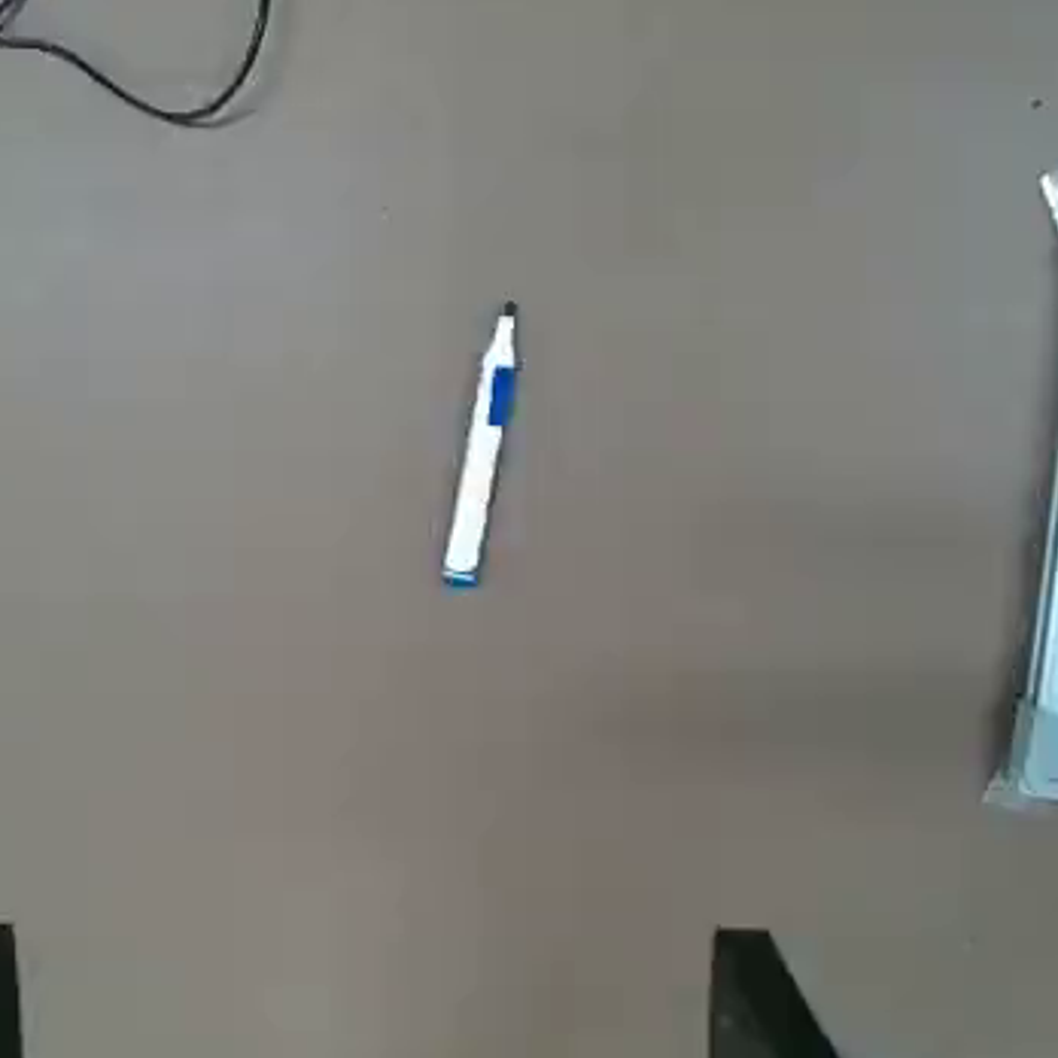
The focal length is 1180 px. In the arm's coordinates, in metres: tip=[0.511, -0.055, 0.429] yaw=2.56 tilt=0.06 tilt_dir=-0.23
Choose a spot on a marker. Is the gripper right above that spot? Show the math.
Marker: at (500, 363)
Where the gripper would land: (482, 541)
Offset right in the picture ≈ 0.007 m
Offset up in the picture ≈ 0.085 m
Picture right, in the arm's axes = (cos(yaw), sin(yaw)) = (cos(2.56), sin(2.56)) = (-0.836, 0.549)
Picture up, in the arm's axes = (-sin(yaw), cos(yaw)) = (-0.549, -0.836)
Move = offset right × picture right + offset up × picture up = 0.007 × (-0.836, 0.549) + 0.085 × (-0.549, -0.836) = (-0.053, -0.067) m
Goal = tip + move = (0.511, -0.055) + (-0.053, -0.067) = (0.458, -0.122) m
Distance to move = √((-0.053)² + (-0.067)²) = 0.085 m
Lined up (within 0.02 m)? 0.085 ≥ 0.02, so no
